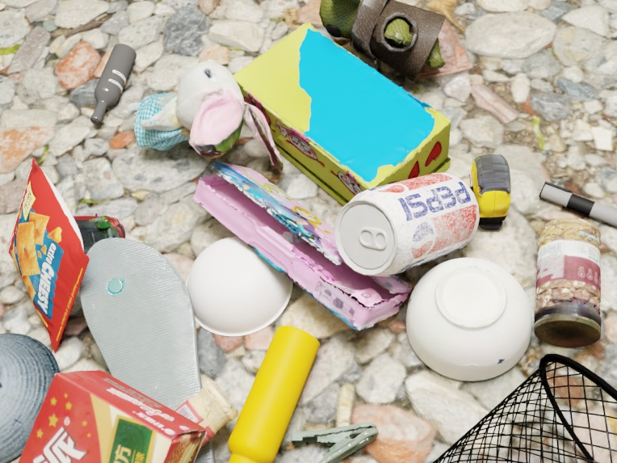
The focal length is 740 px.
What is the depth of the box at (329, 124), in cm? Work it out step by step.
Endpoints: (280, 40), (443, 171)
Real span ≈ 22.3 cm
Apparent span = sqrt((443 - 280)^2 + (171 - 40)^2) = 209 px
Depth = focal length * real span / apparent span = 740 * 22.3 / 209 = 79.0 cm
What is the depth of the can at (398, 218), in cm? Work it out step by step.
Endpoints: (336, 246), (478, 205)
Real span ≈ 13.6 cm
Apparent span = sqrt((478 - 336)^2 + (246 - 205)^2) = 148 px
Depth = focal length * real span / apparent span = 740 * 13.6 / 148 = 68.0 cm
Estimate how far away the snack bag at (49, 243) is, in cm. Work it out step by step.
Endpoints: (33, 162), (56, 348)
Real span ≈ 18.7 cm
Apparent span = sqrt((56 - 33)^2 + (348 - 162)^2) = 187 px
Depth = focal length * real span / apparent span = 740 * 18.7 / 187 = 74.0 cm
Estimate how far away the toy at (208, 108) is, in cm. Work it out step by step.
Endpoints: (135, 128), (279, 151)
Real span ≈ 15.7 cm
Apparent span = sqrt((279 - 135)^2 + (151 - 128)^2) = 146 px
Depth = focal length * real span / apparent span = 740 * 15.7 / 146 = 79.6 cm
